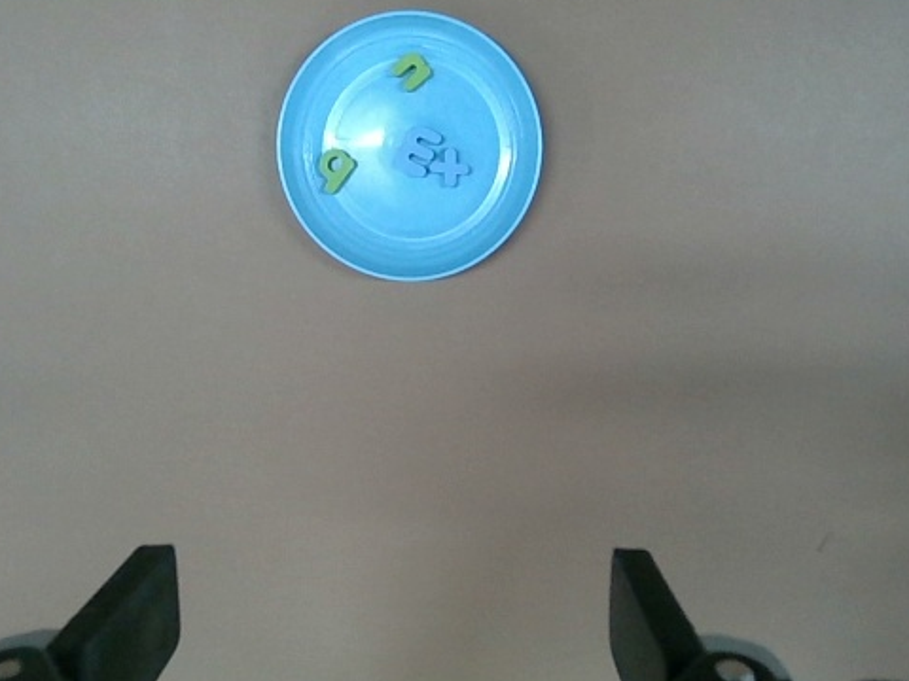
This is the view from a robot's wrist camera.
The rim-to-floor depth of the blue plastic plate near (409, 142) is 0.7 inches.
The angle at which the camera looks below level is 78°.
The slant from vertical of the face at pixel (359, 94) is 84°.
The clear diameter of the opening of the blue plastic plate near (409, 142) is 7.3 inches.
